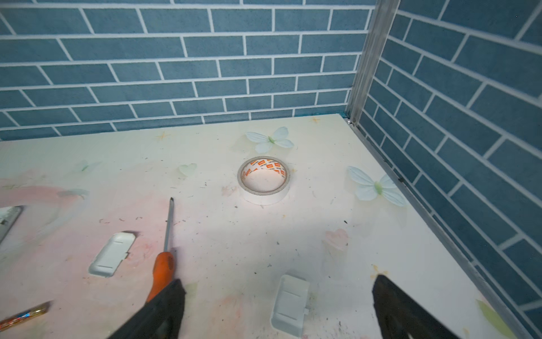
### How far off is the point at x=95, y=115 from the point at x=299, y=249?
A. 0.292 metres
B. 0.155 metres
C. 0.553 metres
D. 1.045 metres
C

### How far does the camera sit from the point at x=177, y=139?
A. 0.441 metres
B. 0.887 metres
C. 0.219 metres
A

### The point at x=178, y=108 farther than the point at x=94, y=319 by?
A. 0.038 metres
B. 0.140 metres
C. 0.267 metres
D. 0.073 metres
C

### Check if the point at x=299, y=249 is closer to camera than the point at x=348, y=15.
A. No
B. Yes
B

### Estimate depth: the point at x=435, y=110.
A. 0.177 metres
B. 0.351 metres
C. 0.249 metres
B

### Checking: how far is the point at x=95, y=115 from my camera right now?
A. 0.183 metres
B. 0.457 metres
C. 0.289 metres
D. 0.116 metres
B

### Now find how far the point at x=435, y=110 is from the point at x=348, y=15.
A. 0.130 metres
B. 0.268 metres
B

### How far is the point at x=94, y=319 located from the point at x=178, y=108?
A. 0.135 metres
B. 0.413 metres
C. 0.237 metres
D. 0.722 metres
B

